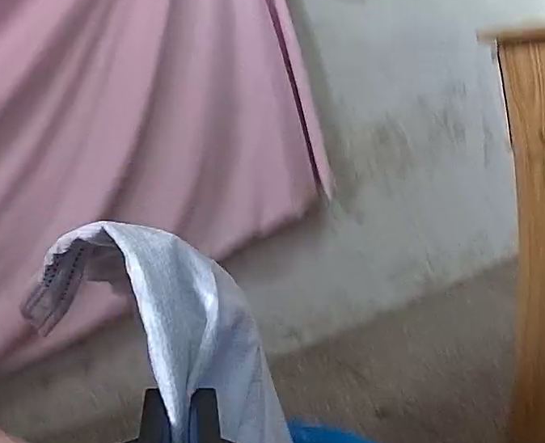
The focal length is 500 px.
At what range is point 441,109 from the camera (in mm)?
1455

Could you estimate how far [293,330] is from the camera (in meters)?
1.342

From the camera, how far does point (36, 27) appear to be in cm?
93.3

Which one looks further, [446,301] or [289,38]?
[446,301]

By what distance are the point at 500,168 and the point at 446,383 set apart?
0.855 metres

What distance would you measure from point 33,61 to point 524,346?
3.467 ft

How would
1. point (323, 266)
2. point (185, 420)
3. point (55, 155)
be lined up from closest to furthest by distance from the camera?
point (185, 420) < point (55, 155) < point (323, 266)

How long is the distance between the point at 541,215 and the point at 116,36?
0.906 m

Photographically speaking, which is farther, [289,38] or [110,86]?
[289,38]

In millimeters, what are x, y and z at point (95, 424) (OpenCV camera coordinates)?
(-437, 513, 1121)

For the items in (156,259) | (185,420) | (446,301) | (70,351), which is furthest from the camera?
(446,301)

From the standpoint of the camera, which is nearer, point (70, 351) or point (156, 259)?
point (156, 259)

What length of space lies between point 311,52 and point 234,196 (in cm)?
45.0

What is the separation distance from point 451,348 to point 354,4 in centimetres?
95.3

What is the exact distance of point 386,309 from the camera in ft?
4.807

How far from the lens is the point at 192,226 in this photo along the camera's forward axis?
3.660 ft

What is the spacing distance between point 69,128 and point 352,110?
73.5 centimetres

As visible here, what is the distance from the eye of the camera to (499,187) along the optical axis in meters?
1.604

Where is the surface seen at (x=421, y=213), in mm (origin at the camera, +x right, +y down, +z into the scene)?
(457, -31, 1470)

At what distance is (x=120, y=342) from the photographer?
1.151 m

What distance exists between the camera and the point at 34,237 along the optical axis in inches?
38.94

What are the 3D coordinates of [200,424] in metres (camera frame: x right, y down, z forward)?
(-0.014, 0.042, 0.097)

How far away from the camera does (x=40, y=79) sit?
0.954m
